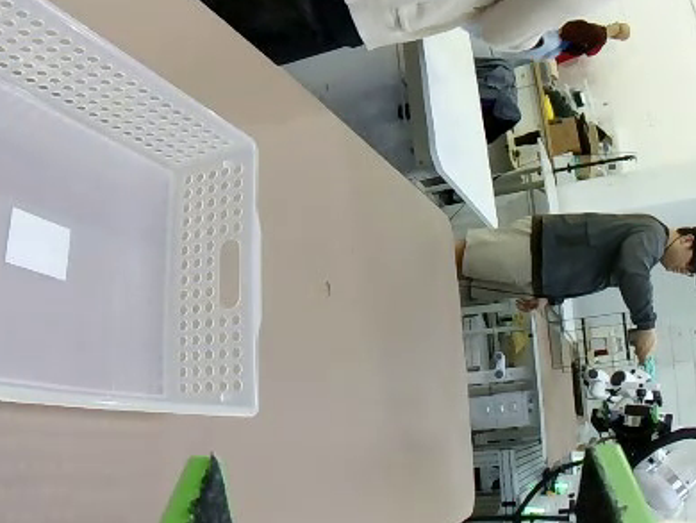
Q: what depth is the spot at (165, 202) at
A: 19.7 inches
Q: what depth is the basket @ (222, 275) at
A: 18.6 inches
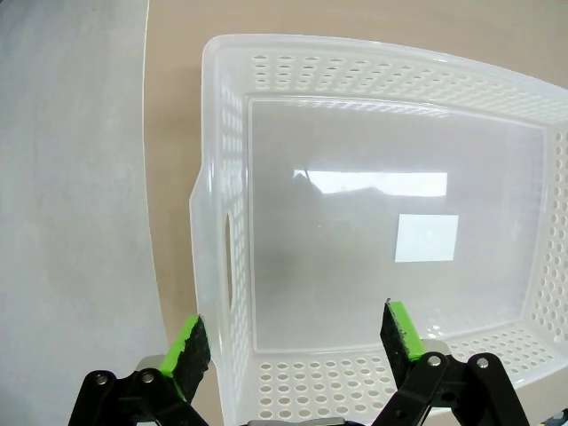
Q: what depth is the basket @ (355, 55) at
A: 5.1 inches
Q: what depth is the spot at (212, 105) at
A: 5.0 inches
